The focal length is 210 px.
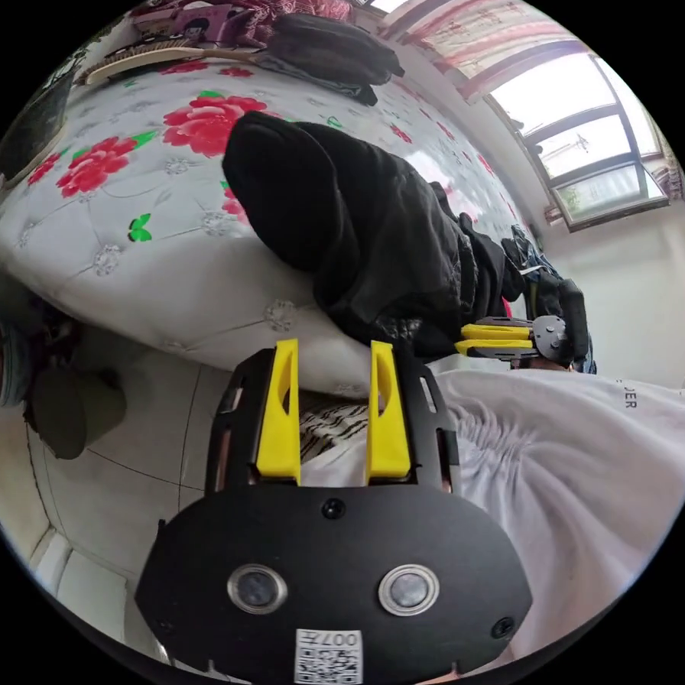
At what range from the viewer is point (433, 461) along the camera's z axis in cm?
6.3

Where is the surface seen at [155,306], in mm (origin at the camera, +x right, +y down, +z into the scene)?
(-184, -35, 162)

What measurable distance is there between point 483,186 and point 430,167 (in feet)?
2.177

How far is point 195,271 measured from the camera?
7.01 inches

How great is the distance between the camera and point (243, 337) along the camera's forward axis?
0.204 metres

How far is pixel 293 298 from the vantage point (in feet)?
0.743

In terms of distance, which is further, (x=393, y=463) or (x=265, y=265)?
(x=265, y=265)

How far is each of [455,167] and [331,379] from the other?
1.001 m

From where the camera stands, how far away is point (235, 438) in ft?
0.217

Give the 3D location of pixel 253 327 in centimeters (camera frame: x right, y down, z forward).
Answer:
(-9.0, -1.5, 20.6)

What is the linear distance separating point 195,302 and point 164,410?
93.2 centimetres

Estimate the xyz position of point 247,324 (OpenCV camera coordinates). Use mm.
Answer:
(-96, -18, 203)

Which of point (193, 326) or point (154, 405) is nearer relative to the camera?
point (193, 326)

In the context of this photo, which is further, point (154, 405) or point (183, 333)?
point (154, 405)

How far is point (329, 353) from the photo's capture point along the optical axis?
0.244 metres

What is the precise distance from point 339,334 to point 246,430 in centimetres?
18.8

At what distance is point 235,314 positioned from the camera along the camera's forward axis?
0.649ft

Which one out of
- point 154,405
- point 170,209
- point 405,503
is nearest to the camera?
point 405,503

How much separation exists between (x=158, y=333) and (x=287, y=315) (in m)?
0.141

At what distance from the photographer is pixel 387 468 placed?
0.202 feet

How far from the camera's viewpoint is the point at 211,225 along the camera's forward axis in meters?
0.190

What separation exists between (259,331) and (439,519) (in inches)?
8.22

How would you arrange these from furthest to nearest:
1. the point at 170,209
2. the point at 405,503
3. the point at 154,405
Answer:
the point at 154,405, the point at 170,209, the point at 405,503
